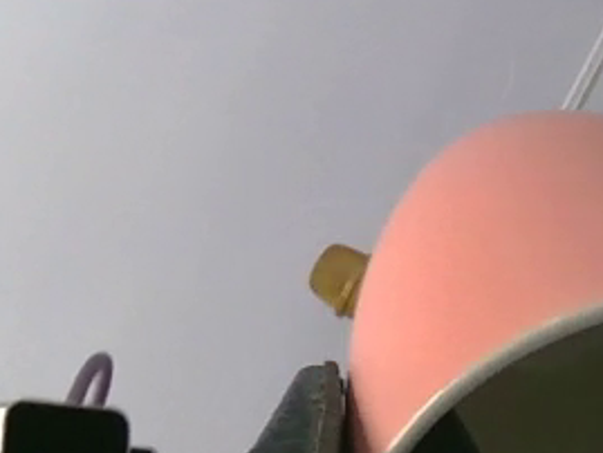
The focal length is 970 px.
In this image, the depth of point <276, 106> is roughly 772 mm.
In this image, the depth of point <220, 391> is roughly 766 mm.
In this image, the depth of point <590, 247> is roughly 111 mm.
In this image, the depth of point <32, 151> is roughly 789 mm.
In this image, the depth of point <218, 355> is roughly 767 mm.
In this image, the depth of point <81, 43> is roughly 790 mm.
